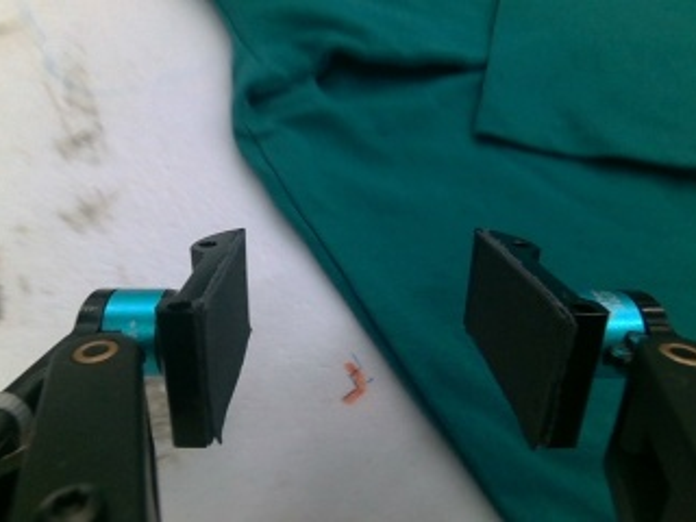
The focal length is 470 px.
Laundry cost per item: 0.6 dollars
<question>Tell me the distance from the camera to the point at (x=322, y=312). Use metres. Just the number.</question>
<answer>0.139</answer>
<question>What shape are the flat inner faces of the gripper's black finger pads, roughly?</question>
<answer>Roughly rectangular</answer>
<question>Please estimate how far the point at (x=446, y=403) lies from the shirt at (x=564, y=140). Use metres. Just the number.</question>
<answer>0.106</answer>
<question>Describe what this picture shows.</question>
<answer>Two black gripper fingers with shiny blue parts are held open above a green piece of fabric lying on a stained white surface, with a small orange scrap nearby.</answer>
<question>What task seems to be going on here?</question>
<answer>Handling or folding a green garment</answer>
<question>Tell me how far it is between the point at (x=257, y=277) and the point at (x=175, y=179). Use metres. Just the number.</question>
<answer>0.052</answer>
<question>Which of the two, the shirt at (x=564, y=140) or the point at (x=257, y=277), is further from the camera?</question>
<answer>shirt at (x=564, y=140)</answer>
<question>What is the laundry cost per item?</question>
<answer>0.6 dollars</answer>
